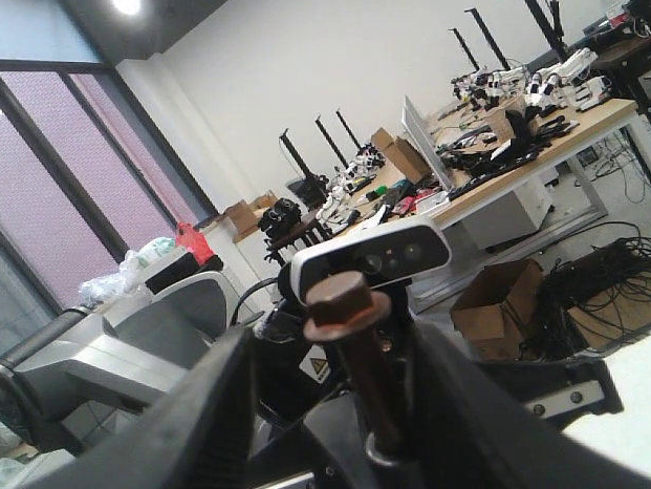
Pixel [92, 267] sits 11 feet from the camera.
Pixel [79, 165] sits 12 feet from the camera.
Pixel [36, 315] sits 10 feet from the camera.
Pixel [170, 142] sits 16 feet from the camera.
